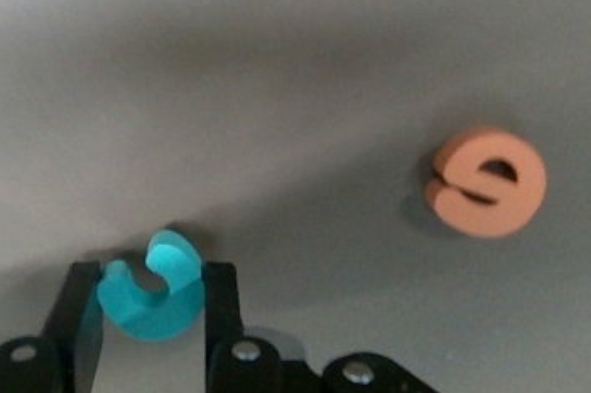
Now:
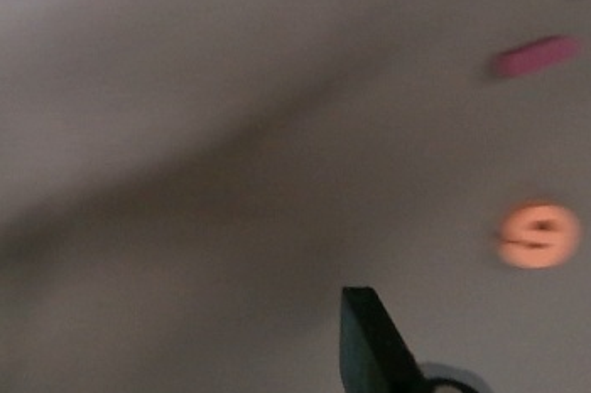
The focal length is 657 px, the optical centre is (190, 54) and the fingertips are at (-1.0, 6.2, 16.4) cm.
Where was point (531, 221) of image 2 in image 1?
[483, 160]
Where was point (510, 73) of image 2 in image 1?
out of view
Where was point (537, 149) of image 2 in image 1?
[510, 43]
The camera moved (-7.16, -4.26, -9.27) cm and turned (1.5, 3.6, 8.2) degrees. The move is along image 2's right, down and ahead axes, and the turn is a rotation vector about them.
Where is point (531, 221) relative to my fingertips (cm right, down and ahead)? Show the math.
In image 1: (483, 160)
Lens distortion: small
Without the rotation = (483, 160) rotated by (-1.5, -3.6, -8.2) degrees = (449, 136)
Shift in y = 136 - 221 = -85 px
Pixels from centre = 136 - 54 = 82 px
Depth = (focal length · move down - pixels from centre · move ahead) / shift = (657 · (-4.26) - 82 · (-9.27)) / (-85) = (-2798.82 - (-760.14)) / (-85) = -2038.68 / (-85) = 24.0 cm
Right of the camera ≈ 12.6 cm
Down from the camera ≈ 6.2 cm
Offset = (right, down, depth) - fingertips = (12.6, 6.2, 24.0) - (-1.0, 6.2, 16.4) = (13.6, 0.0, 7.6) cm
Between the fingers? no
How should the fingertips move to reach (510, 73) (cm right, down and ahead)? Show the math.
In image 1: out of view, so can't triangulate
Depth by eye ≈ 23.6 cm
Right of the camera = (x - centre x) · depth / focal length = (510 - 190) · 23.6 / 657 = 11.5 cm
Down from the camera = (y - centre y) · depth / focal length = (73 - 54) · 23.6 / 657 = 0.7 cm
Offset = (right, down, depth) - fingertips = (11.5, 0.7, 23.6) - (-1.0, 6.2, 16.4) = (12.5, -5.5, 7.2) cm
Between the fingers? no
